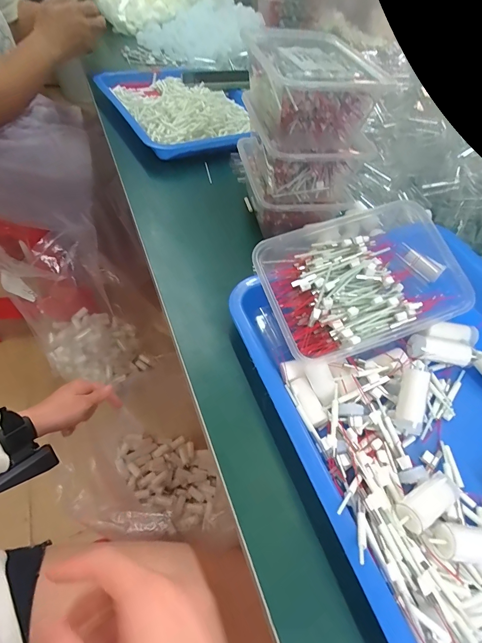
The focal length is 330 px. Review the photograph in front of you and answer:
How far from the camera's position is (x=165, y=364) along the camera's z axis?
1076 mm

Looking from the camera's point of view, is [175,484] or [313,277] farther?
[175,484]

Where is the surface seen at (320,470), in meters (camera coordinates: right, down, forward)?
(0.059, 0.110, 0.246)

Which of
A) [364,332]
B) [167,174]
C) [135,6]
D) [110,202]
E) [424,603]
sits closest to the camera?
[424,603]

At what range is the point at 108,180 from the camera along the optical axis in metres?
0.791

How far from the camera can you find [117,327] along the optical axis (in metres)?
1.127

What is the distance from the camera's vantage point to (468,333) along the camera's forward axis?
0.309 meters

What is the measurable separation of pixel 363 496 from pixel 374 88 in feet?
1.201

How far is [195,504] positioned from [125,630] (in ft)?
2.566

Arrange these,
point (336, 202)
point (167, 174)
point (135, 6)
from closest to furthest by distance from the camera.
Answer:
point (336, 202) < point (167, 174) < point (135, 6)

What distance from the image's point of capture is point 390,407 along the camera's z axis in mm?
277

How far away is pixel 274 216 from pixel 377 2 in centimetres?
130.3

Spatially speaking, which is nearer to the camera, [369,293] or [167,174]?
[369,293]

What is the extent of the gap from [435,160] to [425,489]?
0.483m

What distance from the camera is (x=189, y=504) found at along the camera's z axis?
85.1 centimetres

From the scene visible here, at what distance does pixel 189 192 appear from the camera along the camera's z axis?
0.500 meters

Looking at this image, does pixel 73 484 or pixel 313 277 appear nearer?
pixel 313 277

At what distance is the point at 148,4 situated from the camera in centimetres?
101.3

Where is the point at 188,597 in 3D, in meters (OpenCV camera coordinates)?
(-0.025, 0.134, 0.161)

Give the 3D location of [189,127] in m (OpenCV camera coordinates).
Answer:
(-0.087, -0.331, 0.565)

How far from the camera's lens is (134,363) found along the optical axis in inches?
40.97

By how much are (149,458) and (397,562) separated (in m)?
0.801

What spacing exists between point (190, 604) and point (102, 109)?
2.438ft
